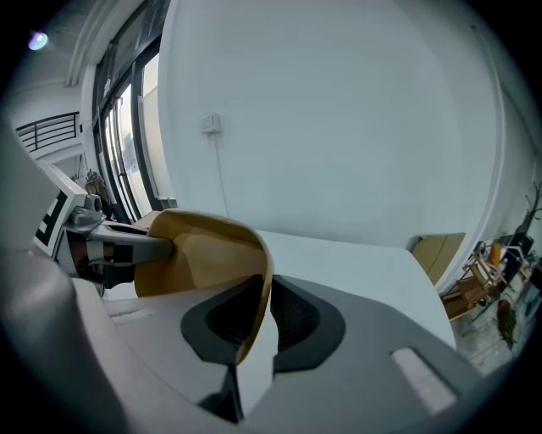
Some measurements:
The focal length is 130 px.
Distance from camera: which is greater, the point at [153, 251] or the point at [178, 136]?
The point at [178, 136] sits farther back.
Does the point at [272, 130] lie farther from the camera than the point at [272, 191]? Answer yes or no.
no
What's the z-distance of the point at [356, 274] from the camera?
Somewhere near 12.6 inches.
Quick one: depth of the point at [186, 251]?
The depth is 5.9 inches.
Report the depth value at the point at [315, 147].
I'd estimate 16.8 inches.
Distance of the point at [272, 130] relative to the point at [272, 191]?
Estimated: 9.8 inches.
Next, the distance between the point at [186, 251] and the point at [356, 274].
Roughly 16.8 inches in a straight line.
